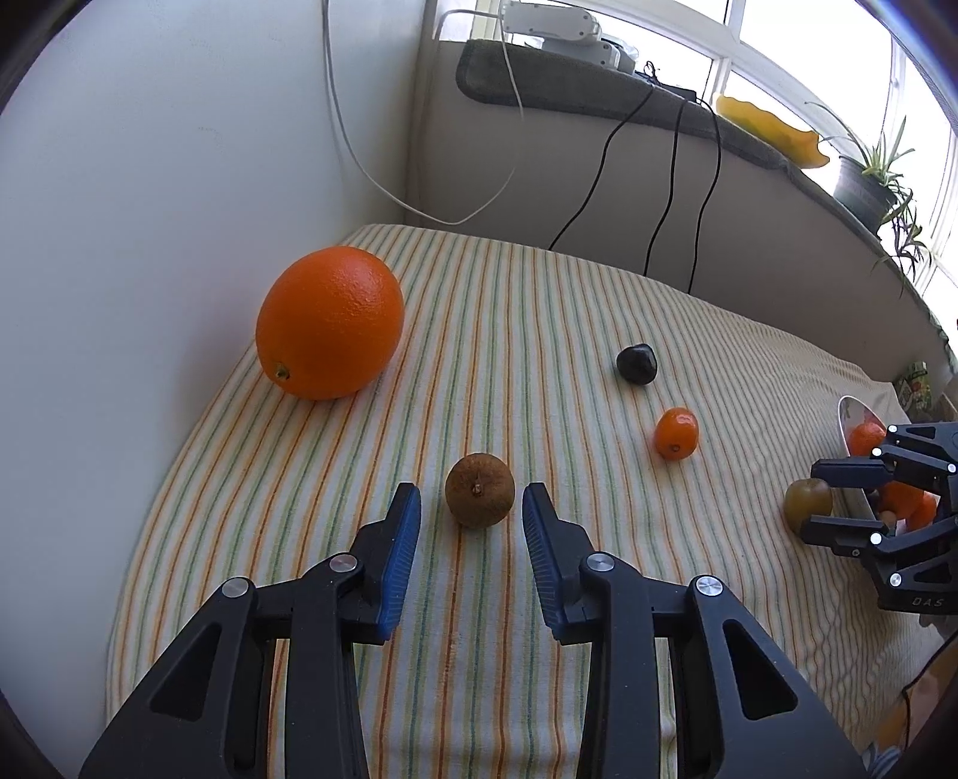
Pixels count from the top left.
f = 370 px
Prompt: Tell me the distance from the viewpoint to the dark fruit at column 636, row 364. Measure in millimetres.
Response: Looks like 192 millimetres.

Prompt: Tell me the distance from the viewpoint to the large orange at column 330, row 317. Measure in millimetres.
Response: Looks like 132 millimetres.

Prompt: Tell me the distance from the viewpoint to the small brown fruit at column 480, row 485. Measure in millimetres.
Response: Looks like 122 millimetres.

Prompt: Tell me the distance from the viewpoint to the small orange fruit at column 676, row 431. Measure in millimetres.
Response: Looks like 158 millimetres.

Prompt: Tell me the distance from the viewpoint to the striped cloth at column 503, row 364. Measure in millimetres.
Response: Looks like 192 millimetres.

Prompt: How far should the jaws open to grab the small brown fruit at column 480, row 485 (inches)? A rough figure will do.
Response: That'd be about 1 inch.

